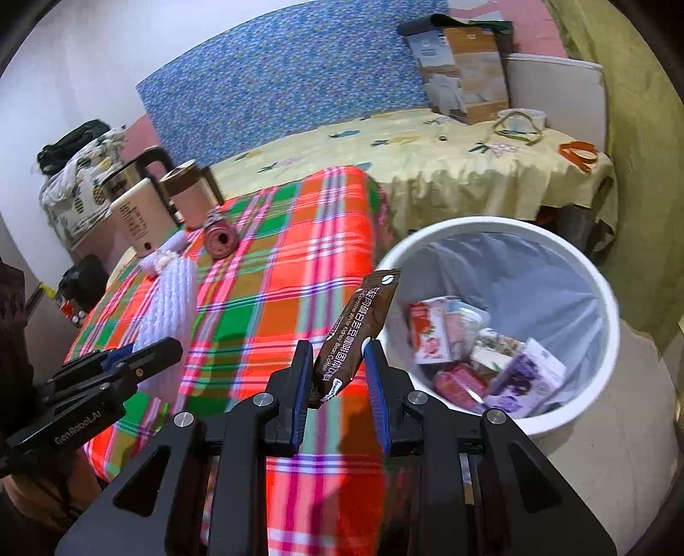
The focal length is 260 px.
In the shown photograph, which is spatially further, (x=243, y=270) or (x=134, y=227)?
(x=134, y=227)

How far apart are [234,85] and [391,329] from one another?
1552 mm

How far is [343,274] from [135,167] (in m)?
0.541

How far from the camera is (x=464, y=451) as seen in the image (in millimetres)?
59

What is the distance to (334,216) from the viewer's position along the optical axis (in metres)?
0.353

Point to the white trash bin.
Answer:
[595,276]

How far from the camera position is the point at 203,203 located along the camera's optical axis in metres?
0.475

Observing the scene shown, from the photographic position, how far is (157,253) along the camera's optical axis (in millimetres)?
357

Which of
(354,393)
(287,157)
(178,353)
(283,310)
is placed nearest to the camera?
(178,353)

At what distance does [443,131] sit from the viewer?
2.763 feet

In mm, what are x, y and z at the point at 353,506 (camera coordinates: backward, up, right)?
(-115, -132, 11)

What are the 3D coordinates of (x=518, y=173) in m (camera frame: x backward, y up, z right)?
(-0.524, 0.296, 0.489)

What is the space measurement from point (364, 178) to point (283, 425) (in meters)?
0.466

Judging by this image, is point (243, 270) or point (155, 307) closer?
point (155, 307)

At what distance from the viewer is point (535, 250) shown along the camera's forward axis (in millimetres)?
232

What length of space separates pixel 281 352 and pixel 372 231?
8.02 inches

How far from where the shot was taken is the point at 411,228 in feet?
2.148

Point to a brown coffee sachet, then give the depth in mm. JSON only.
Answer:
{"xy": [359, 329], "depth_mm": 127}

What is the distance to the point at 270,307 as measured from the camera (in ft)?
0.830
